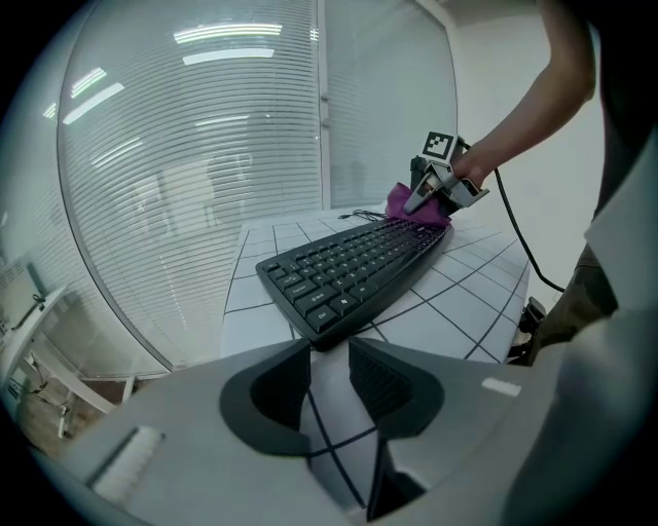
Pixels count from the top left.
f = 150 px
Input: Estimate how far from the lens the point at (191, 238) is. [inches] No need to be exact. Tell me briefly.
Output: The point at (191, 238) sits about 18 in away.
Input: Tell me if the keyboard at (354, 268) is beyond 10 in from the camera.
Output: Nope
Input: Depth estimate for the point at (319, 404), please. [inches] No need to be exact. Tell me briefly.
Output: 3 in or so.
